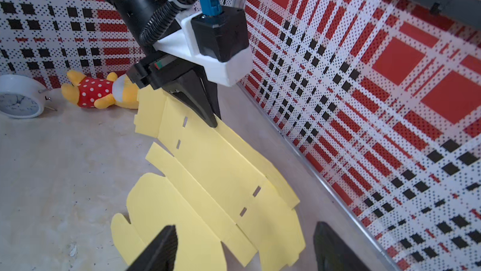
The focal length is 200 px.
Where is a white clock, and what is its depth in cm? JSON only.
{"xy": [17, 97], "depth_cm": 41.8}
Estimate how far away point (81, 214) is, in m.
0.366
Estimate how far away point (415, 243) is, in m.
0.476
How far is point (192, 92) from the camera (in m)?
0.214
